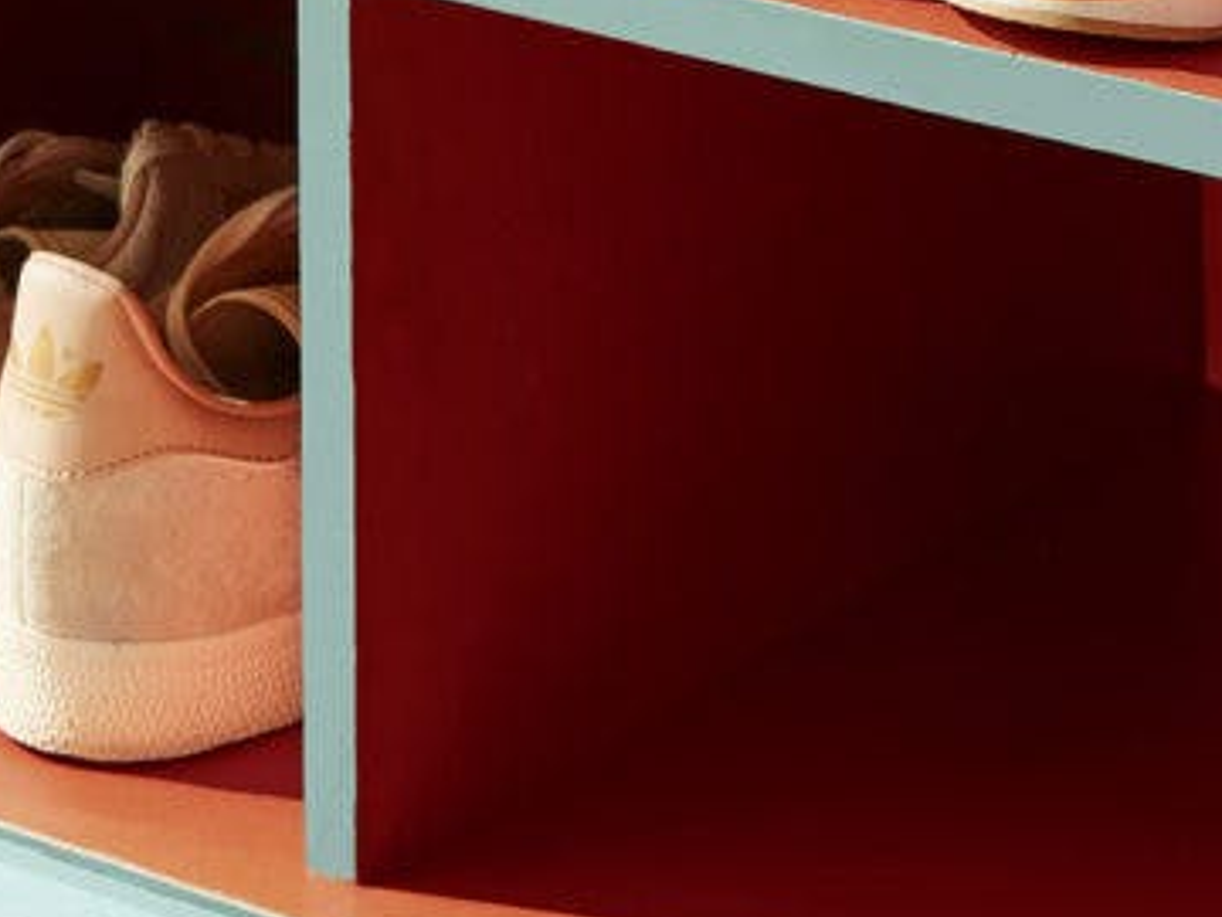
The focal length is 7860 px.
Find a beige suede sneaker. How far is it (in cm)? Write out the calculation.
Position in the image: (151, 504)
Edge pixels: (117, 762), (222, 225)
Span in the image = √((222 - 117)² + (762 - 225)²) = 547 px
Actual span ≈ 12.3 cm
Depth = focal length × actual span / span in the image = 7860 × 12.3 / 547 = 176.7 cm
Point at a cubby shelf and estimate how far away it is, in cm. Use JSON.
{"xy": [894, 35], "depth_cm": 158.3}
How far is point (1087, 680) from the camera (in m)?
1.844
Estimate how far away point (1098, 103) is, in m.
1.561
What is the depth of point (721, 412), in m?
1.820
